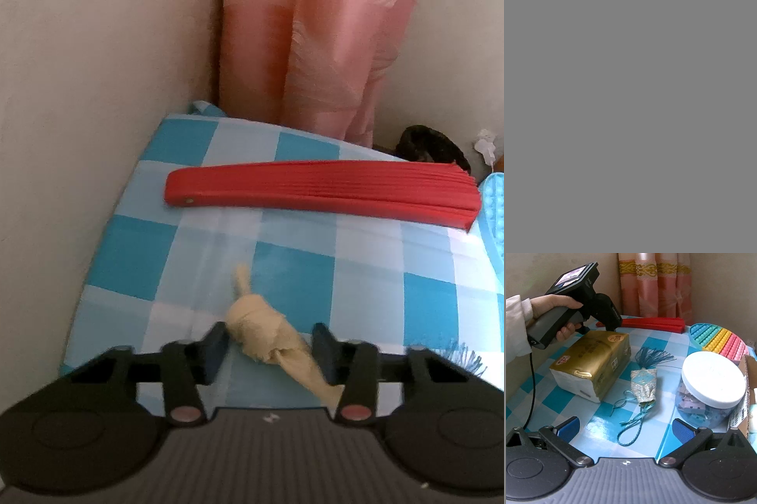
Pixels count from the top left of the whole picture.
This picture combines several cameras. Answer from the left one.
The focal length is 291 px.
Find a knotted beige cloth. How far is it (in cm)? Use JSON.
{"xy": [271, 334], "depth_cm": 13.4}
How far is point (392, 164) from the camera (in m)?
0.220
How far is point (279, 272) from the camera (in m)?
0.189
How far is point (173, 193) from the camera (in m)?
0.192
